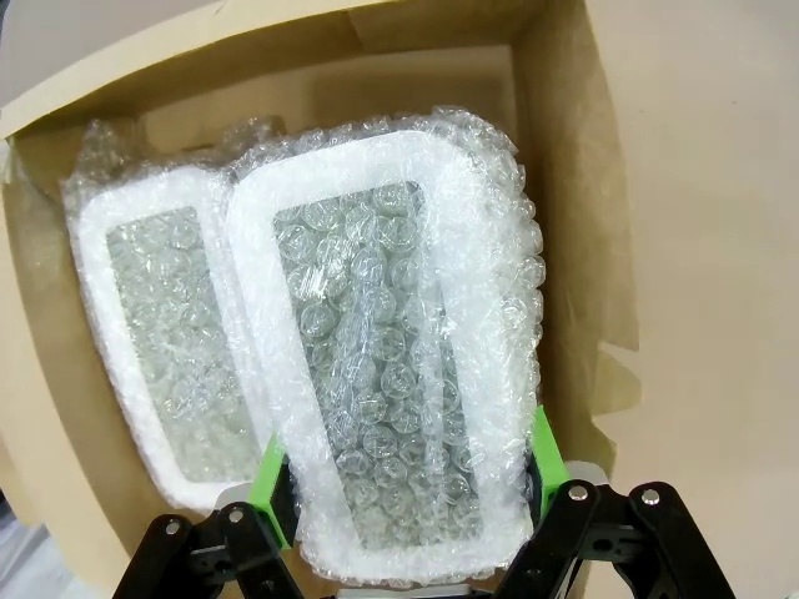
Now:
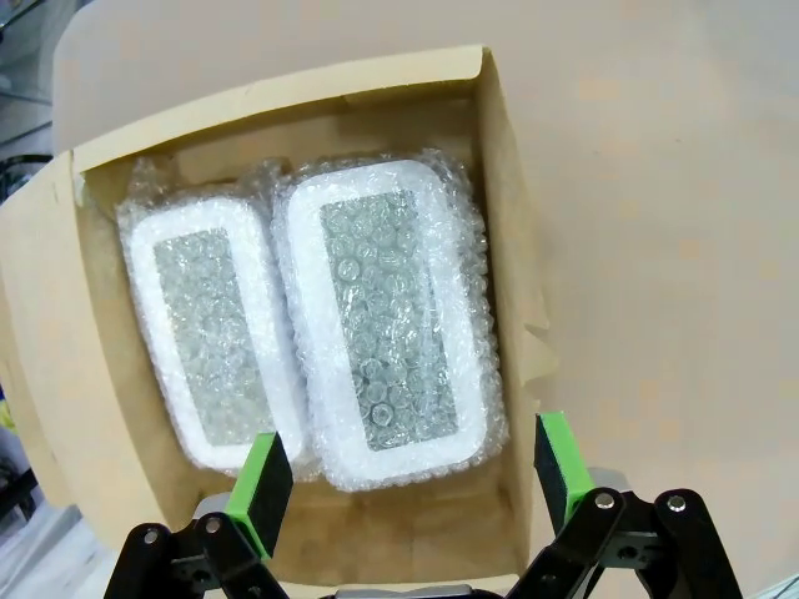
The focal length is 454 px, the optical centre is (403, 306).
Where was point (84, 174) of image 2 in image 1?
[12, 140]
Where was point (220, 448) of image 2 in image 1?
[198, 486]
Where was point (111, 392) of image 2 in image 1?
[58, 423]
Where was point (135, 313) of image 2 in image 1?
[87, 320]
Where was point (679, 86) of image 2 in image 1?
[748, 56]
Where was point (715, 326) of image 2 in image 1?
[777, 332]
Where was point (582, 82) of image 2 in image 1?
[645, 40]
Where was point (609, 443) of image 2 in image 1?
[657, 465]
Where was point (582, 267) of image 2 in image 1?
[644, 262]
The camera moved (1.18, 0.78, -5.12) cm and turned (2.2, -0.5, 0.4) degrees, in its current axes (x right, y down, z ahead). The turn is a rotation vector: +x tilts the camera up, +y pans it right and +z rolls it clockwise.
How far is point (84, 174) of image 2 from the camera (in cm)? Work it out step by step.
Same point in image 1: (12, 140)
Lens distortion: too large to triangulate
Depth by eye ≈ 15.3 cm
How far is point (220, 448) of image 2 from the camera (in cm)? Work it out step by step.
Same point in image 1: (198, 486)
Lens distortion: too large to triangulate
Depth by eye ≈ 21.1 cm
